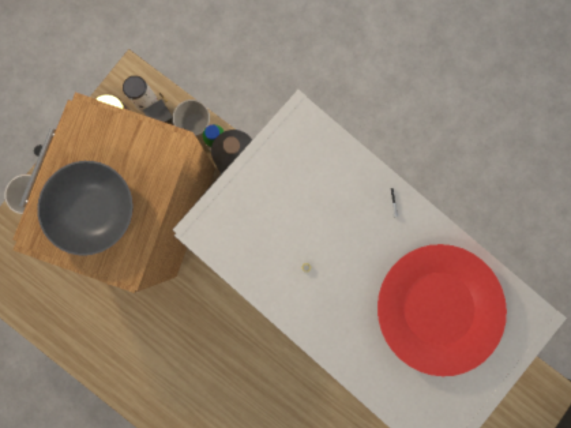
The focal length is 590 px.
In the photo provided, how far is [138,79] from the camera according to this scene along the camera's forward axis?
126.1cm

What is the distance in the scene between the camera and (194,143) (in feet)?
3.251

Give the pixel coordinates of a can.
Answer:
[138, 92]

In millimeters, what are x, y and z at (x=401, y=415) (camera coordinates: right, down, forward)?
(125, 218, 666)

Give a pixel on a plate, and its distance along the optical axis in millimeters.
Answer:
[442,310], 669 millimeters

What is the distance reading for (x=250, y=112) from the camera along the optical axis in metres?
2.063

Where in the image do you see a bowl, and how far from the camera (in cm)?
(85, 207), 94.6 cm

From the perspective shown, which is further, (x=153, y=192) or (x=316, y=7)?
(x=316, y=7)

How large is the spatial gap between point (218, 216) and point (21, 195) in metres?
0.866

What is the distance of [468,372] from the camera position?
670 millimetres

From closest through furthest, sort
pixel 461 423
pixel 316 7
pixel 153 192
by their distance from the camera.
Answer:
pixel 461 423, pixel 153 192, pixel 316 7

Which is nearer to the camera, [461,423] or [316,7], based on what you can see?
[461,423]

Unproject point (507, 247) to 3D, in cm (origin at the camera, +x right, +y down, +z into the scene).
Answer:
(76.0, 11.3, 207.0)

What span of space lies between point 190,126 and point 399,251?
83.6cm

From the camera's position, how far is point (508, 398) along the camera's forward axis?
1388mm

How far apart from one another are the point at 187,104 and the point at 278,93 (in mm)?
783

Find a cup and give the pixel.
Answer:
[191, 116]

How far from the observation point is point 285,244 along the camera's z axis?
2.200 ft

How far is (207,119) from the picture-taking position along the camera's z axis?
1.344 meters

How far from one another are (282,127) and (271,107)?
1418 mm

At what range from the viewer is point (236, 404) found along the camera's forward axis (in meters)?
1.366
